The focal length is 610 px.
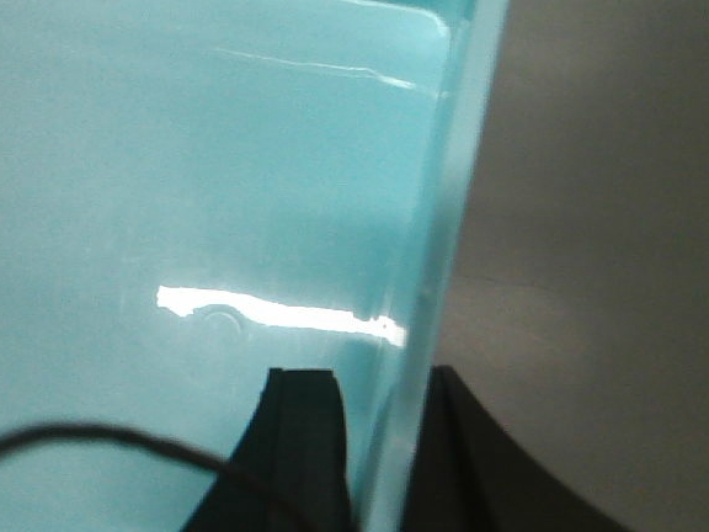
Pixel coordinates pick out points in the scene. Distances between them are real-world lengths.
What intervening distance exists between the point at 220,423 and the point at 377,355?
51mm

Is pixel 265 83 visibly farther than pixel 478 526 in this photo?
Yes

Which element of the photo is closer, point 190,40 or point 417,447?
point 417,447

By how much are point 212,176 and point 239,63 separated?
36 millimetres

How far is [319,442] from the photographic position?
0.09 meters

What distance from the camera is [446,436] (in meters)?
0.09

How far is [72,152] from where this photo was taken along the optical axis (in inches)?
7.34

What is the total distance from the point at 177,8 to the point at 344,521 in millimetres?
167

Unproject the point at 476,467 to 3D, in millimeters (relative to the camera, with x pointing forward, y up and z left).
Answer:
(80, -26, -16)

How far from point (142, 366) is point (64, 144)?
0.234 feet

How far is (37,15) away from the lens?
0.19m

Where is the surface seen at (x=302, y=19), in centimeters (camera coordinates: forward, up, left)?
(18.8, 7.6, 1.6)

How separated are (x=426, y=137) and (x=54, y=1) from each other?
4.92 inches

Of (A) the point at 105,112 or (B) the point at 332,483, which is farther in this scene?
(A) the point at 105,112

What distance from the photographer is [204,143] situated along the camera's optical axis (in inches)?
7.34

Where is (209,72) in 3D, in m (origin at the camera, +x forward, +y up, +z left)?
(0.188, 0.060, 0.045)

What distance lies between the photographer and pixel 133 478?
0.19 meters

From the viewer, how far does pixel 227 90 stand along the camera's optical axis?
187 mm

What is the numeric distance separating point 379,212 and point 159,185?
2.65 inches

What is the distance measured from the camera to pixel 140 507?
19.1 centimetres

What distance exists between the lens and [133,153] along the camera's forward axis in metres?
0.18
